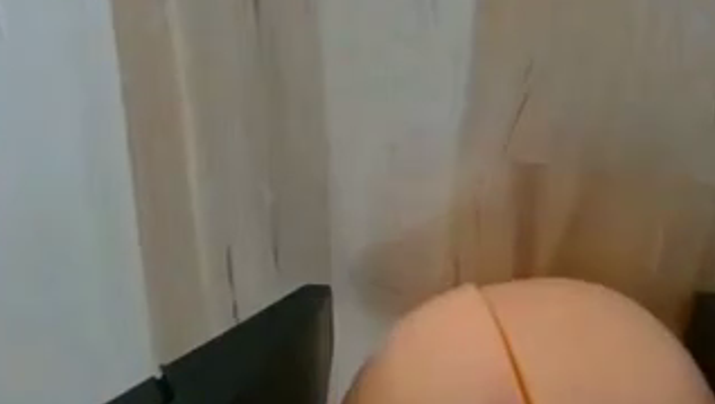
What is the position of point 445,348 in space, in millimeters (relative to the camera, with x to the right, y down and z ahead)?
(10, 16, 78)

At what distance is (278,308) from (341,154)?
0.02m

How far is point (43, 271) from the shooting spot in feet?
0.42

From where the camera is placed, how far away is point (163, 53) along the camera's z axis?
10.4 cm

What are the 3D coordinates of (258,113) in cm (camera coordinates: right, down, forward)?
(-1.4, -1.2, 10.6)

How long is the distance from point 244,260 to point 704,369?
70 millimetres

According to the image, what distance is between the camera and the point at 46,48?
0.11 metres

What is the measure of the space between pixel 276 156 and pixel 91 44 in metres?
0.03

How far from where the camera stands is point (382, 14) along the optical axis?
96 mm

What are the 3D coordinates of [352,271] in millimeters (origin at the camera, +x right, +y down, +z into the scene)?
(0, 11, 117)

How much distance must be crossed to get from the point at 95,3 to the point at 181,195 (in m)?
0.03

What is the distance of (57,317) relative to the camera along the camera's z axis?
13.2 cm

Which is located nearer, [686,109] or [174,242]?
[686,109]

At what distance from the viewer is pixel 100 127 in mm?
111

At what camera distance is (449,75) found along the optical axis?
3.86 inches

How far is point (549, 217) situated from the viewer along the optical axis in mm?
106

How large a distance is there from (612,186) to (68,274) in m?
0.09

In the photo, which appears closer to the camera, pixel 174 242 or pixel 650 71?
pixel 650 71

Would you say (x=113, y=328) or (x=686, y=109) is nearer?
(x=686, y=109)

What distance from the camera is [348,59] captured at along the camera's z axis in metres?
0.10

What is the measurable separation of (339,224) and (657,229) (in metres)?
0.05
